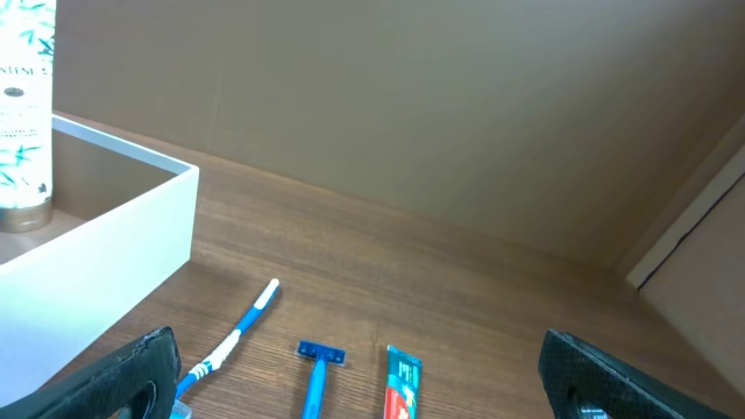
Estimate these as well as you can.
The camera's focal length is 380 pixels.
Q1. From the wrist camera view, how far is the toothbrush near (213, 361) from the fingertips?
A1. 226 mm.

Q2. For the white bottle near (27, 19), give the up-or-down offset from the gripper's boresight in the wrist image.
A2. Up: 84 mm.

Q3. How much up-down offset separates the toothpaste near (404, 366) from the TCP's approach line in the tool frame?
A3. Down: 189 mm.

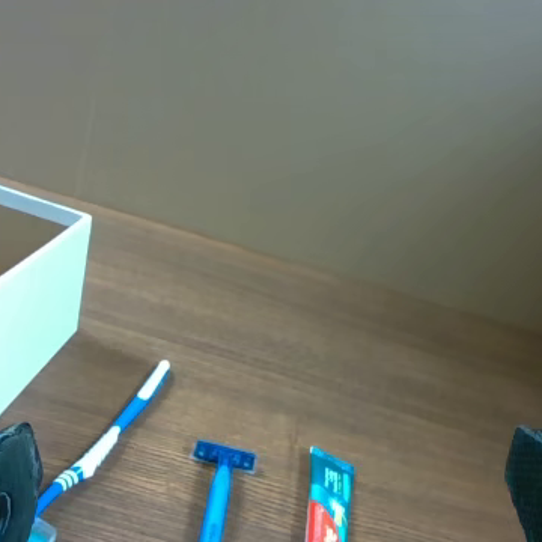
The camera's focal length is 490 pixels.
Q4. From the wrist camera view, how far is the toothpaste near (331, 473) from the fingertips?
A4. 255 mm.

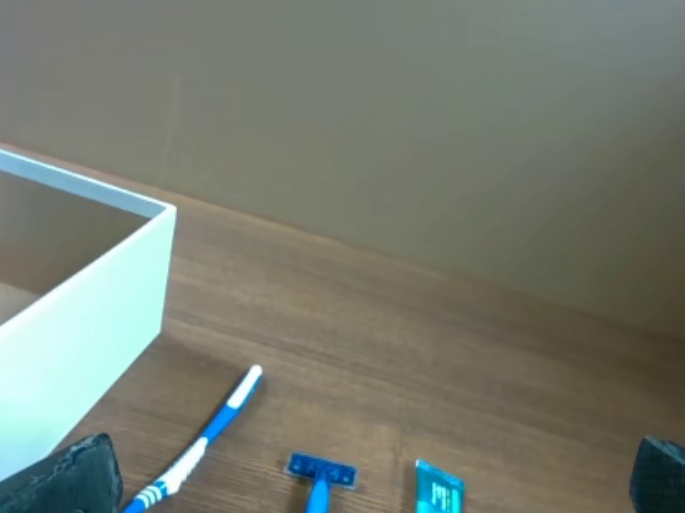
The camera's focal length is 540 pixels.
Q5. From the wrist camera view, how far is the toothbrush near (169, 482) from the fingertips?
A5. 226 mm.

